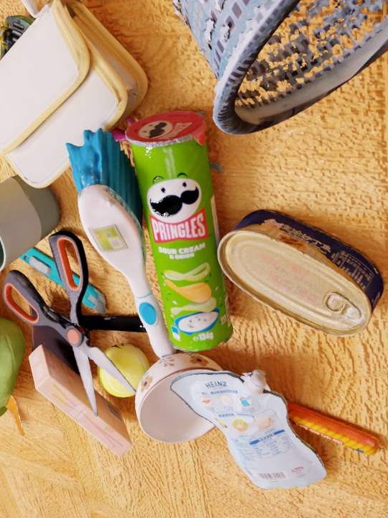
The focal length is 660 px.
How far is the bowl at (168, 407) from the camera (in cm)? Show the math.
Edge pixels: (178, 352), (178, 443)
Real size across the line of sight ≈ 10.3 cm
Apparent size = 443 - 352 = 91 px
Depth = focal length × real size / apparent size = 660 × 10.3 / 91 = 74.7 cm
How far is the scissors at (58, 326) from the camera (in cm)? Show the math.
Edge pixels: (4, 280), (98, 407)
Real size across the line of sight ≈ 19.2 cm
Apparent size = √((98 - 4)² + (407 - 280)²) = 158 px
Depth = focal length × real size / apparent size = 660 × 19.2 / 158 = 80.2 cm
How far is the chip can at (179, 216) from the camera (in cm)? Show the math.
Edge pixels: (153, 114), (219, 345)
Real size across the line of sight ≈ 23.2 cm
Apparent size = √((219 - 153)² + (345 - 114)²) = 240 px
Depth = focal length × real size / apparent size = 660 × 23.2 / 240 = 63.8 cm
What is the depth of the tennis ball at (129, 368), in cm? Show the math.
Edge pixels: (134, 345), (107, 392)
Real size across the line of sight ≈ 6.6 cm
Apparent size = √((134 - 107)² + (392 - 345)²) = 54 px
Depth = focal length × real size / apparent size = 660 × 6.6 / 54 = 80.7 cm
